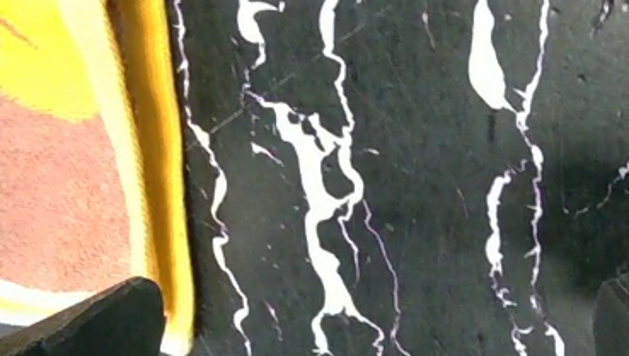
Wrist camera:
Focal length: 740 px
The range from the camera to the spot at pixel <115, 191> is 24 centimetres.
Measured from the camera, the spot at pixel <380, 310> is 21 centimetres away.
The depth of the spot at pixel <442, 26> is 18 centimetres.
